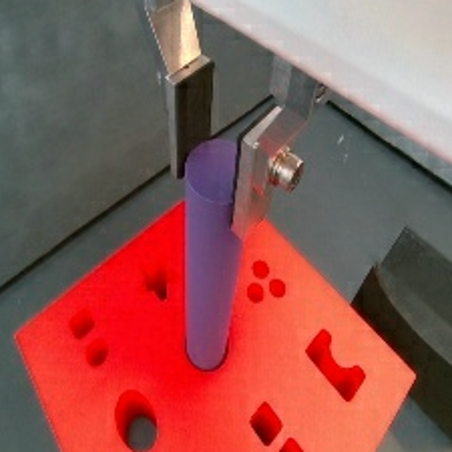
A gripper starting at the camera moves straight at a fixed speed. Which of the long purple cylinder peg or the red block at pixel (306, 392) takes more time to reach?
The red block.
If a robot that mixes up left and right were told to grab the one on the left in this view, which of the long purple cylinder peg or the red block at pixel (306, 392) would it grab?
The red block.
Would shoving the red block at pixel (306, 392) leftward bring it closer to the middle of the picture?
Yes.
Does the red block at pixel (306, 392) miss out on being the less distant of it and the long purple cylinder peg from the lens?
Yes.
